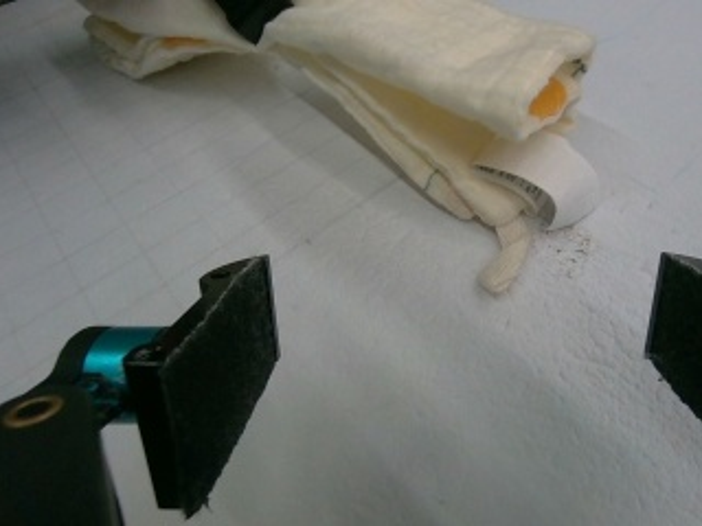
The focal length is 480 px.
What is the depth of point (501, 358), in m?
0.141
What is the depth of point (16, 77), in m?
0.262
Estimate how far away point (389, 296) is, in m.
0.157
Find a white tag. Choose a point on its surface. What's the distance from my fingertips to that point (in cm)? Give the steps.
Where the fingertips would meet: at (449, 290), depth ≈ 11.2 cm
White tag: at (536, 165), depth ≈ 16.2 cm
Forward = object depth - fingertip depth = 16.2 - 11.2 = 5.0 cm
Right of the fingertips ≈ 3.4 cm
Down from the fingertips ≈ -4.0 cm
Straight-line distance = √(forward² + right² + down²) = √(5.0² + 3.4² + (-4.0)²) = 7.2 cm
